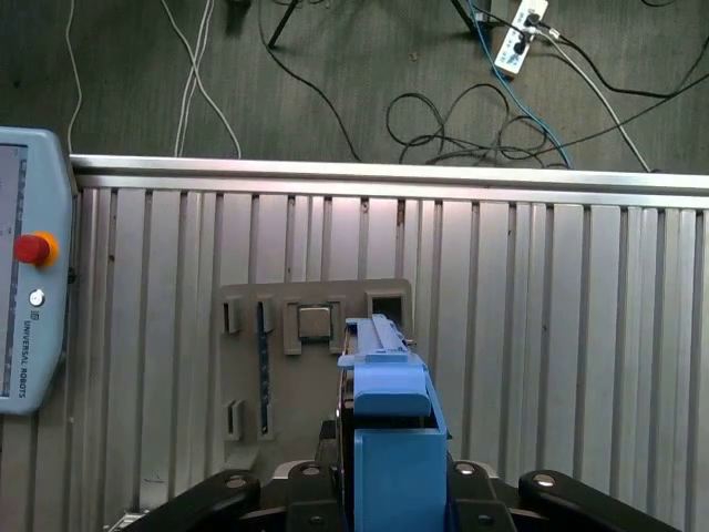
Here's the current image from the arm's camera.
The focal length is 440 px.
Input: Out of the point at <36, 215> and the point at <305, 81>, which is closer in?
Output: point at <36, 215>
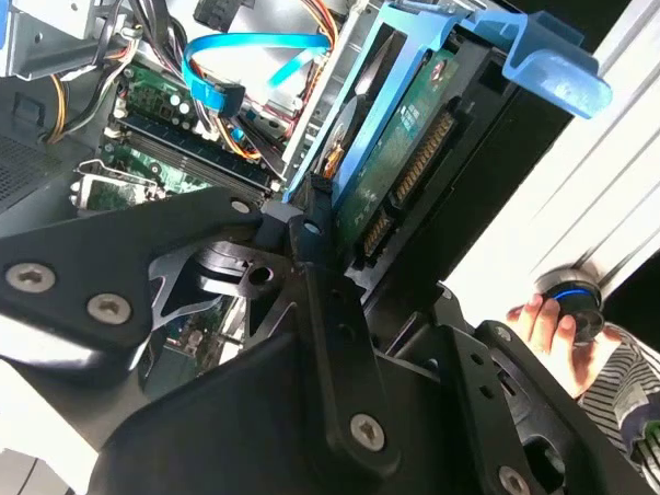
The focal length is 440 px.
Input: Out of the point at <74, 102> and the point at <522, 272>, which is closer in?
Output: point at <74, 102>
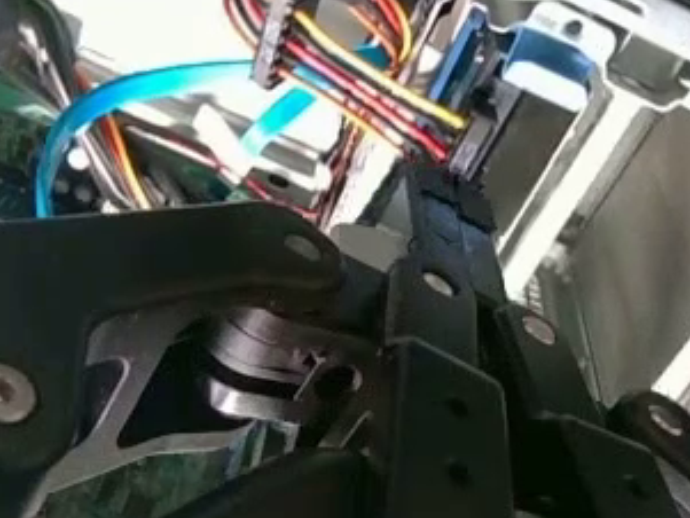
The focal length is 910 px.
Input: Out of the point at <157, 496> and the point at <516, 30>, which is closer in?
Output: point at <516, 30>
